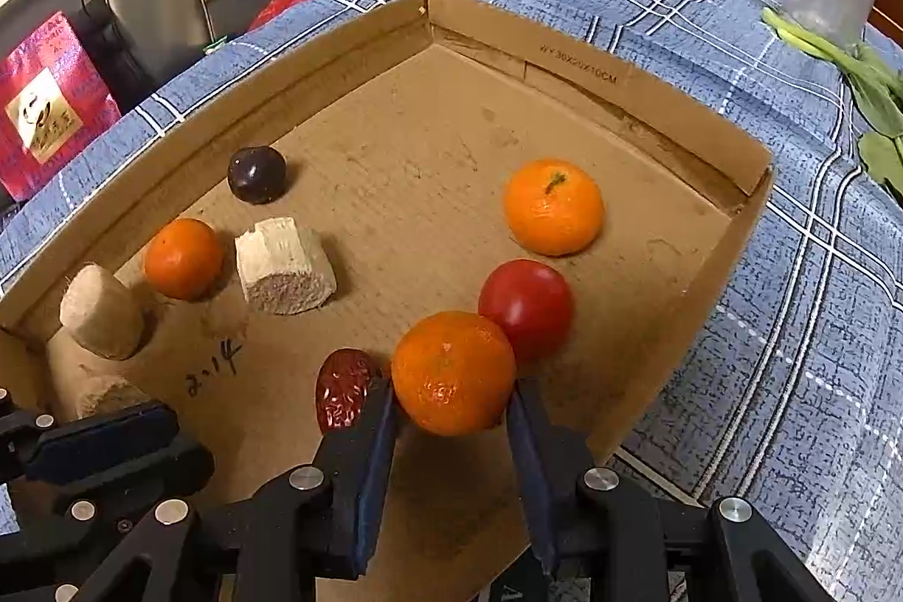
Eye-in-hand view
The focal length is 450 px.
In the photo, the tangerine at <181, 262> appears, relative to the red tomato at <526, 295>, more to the left.
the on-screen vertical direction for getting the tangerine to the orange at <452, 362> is down
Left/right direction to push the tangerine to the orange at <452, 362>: right.
